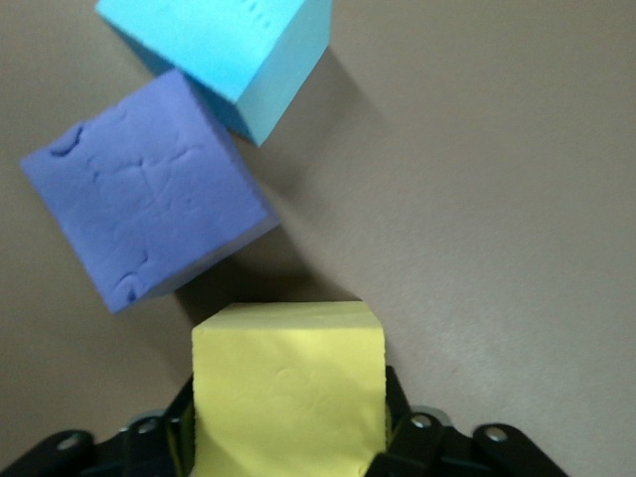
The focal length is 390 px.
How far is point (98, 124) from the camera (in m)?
0.126
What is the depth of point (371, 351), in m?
0.121
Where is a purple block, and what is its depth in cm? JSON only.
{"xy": [149, 189], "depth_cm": 12.6}
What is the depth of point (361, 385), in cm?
12.1
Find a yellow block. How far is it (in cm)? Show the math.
Location: (290, 388)
Edge pixels: (193, 392), (384, 388)
Apparent size = sqrt((384 - 193)^2 + (392 - 388)^2) = 191 px
Real size: about 6.1 cm
Depth = focal length * real size / apparent size = 390 * 6.1 / 191 = 12.5 cm
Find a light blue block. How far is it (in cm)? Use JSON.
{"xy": [250, 52], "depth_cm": 12.7}
